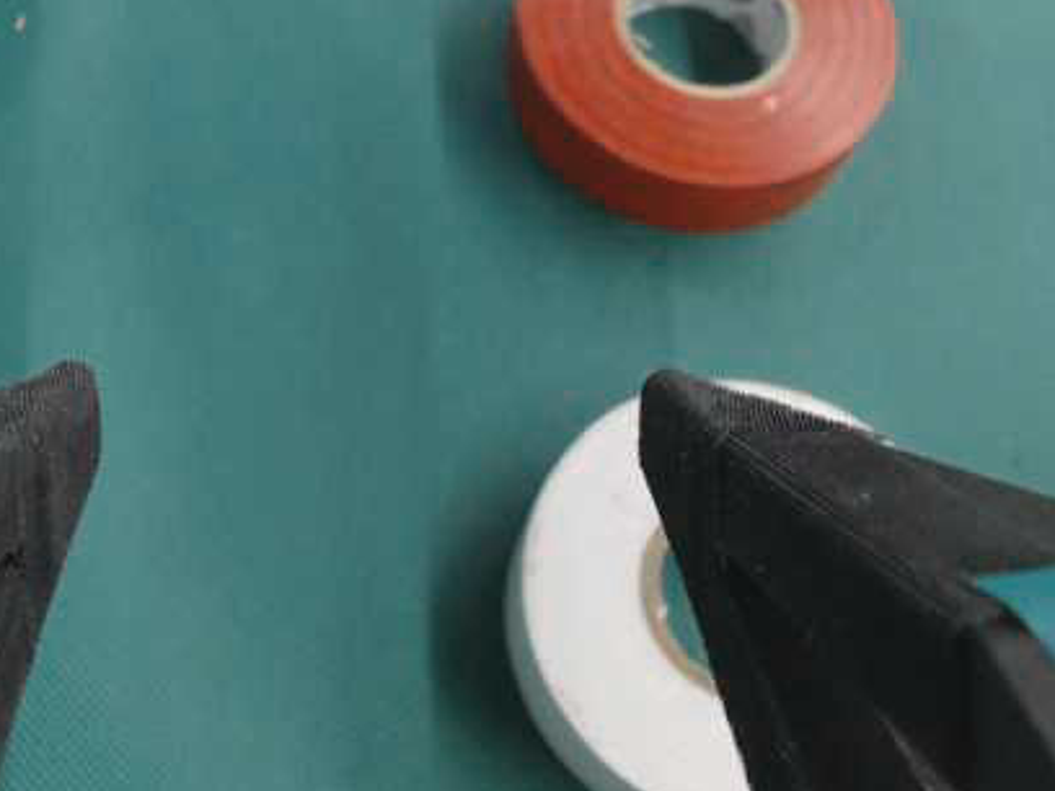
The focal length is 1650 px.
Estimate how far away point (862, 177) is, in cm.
33.0
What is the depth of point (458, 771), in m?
0.273
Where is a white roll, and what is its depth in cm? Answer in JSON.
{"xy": [575, 634], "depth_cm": 26.4}
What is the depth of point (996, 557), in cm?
10.2
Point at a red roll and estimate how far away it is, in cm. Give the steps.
Position in the image: (564, 63)
Edges: (508, 49), (895, 49)
Size in pixels = 895 − 508 = 387 px
Actual size ≈ 7.4 cm
Distance = focal length × actual size ÷ size in pixels = 1650 × 7.4 ÷ 387 = 31.6 cm
